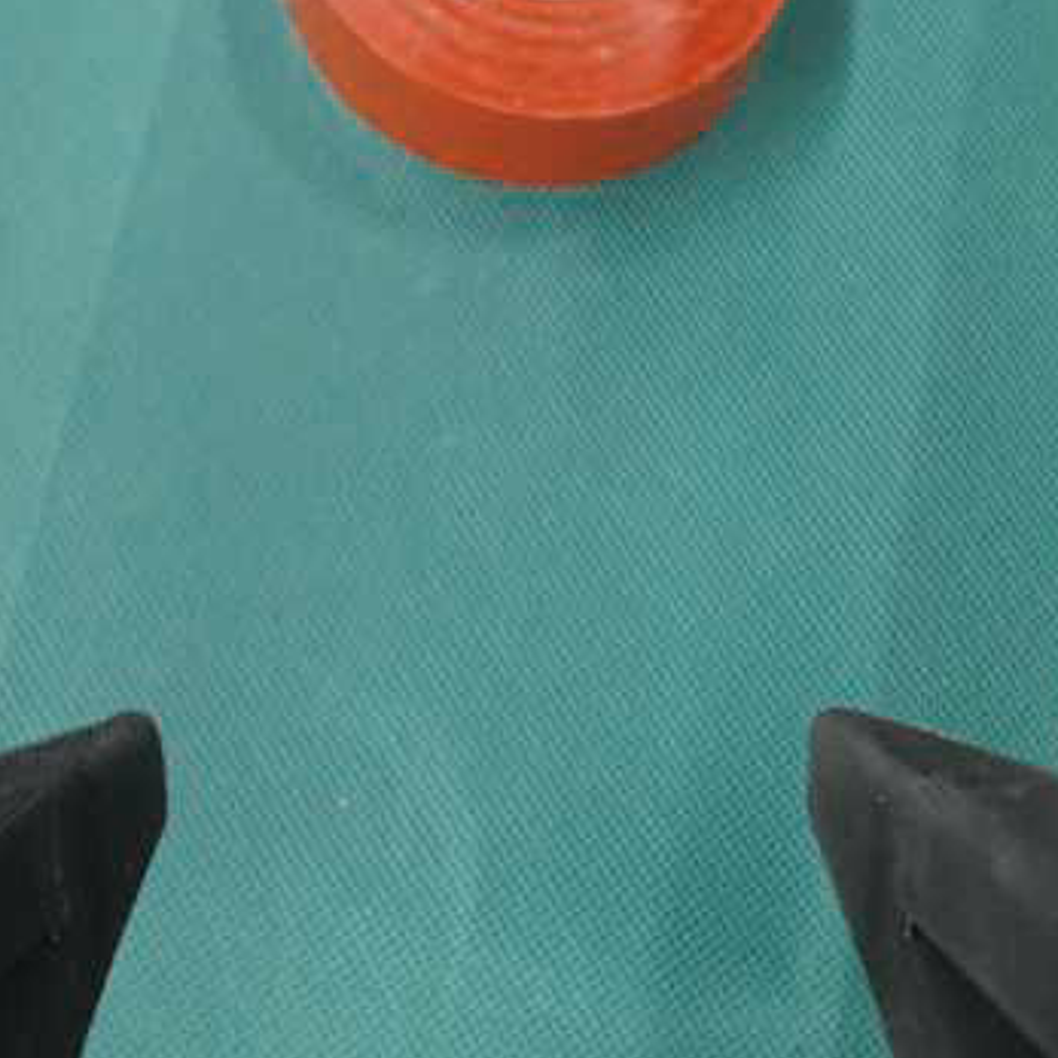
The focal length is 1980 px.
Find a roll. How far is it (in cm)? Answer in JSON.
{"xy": [513, 80], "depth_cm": 26.8}
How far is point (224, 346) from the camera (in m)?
0.273
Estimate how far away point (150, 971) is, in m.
0.249
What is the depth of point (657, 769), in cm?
26.4
